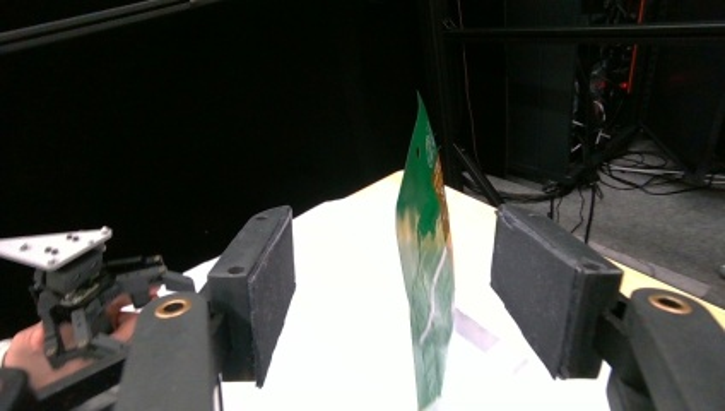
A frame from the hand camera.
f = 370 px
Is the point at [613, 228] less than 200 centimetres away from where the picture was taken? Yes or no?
Yes.
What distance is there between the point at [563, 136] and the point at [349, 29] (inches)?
38.5
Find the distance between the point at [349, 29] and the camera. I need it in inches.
51.1
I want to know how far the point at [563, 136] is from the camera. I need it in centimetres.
154.9
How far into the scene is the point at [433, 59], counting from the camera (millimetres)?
1340
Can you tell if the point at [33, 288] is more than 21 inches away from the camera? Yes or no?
No.
